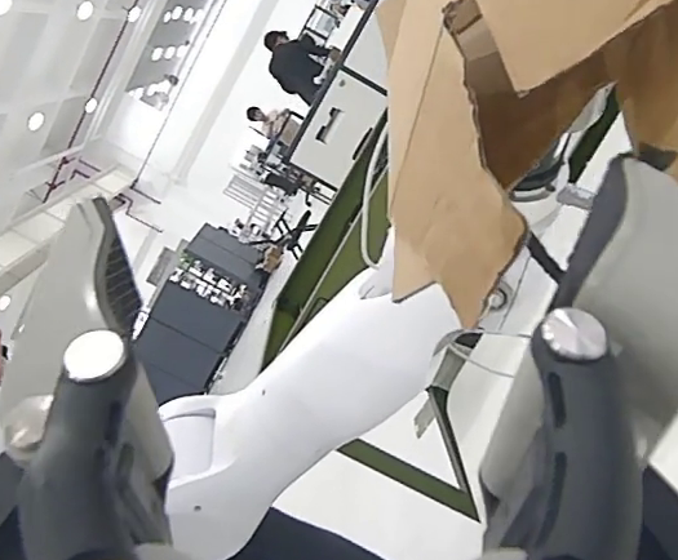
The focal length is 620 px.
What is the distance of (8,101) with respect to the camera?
17.946 ft

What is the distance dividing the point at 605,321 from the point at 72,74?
6.863 metres

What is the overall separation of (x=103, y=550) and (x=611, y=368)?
66 millimetres

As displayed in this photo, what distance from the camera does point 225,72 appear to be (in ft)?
19.296

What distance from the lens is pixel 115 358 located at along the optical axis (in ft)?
0.293

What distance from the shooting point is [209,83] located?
19.462ft

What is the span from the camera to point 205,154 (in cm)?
595.8

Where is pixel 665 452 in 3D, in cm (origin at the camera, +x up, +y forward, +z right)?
(-10.9, 39.5, 20.2)

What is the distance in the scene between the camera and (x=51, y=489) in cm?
7.7

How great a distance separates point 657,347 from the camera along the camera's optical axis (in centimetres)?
9.2

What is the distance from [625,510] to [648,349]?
27mm

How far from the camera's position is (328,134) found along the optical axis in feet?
5.710

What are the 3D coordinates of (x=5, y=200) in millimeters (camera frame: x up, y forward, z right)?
(726, 5763, -3139)

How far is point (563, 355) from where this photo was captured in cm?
8.7

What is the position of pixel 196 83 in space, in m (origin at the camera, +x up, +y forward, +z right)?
(1.914, 5.957, -1.450)

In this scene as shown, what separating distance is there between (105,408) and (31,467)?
11 millimetres
